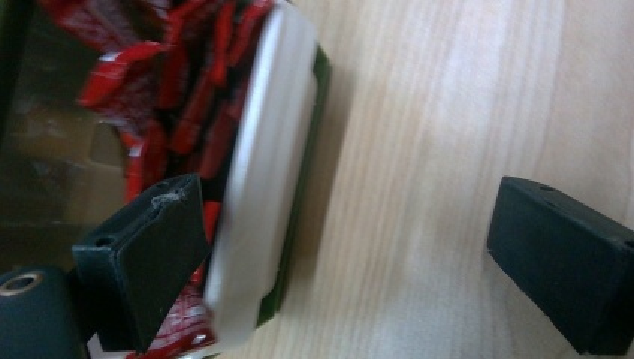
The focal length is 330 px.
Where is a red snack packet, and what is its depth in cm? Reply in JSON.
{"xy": [120, 89], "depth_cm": 8.6}
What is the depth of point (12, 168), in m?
0.170
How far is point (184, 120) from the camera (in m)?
0.103
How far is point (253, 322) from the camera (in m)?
0.118
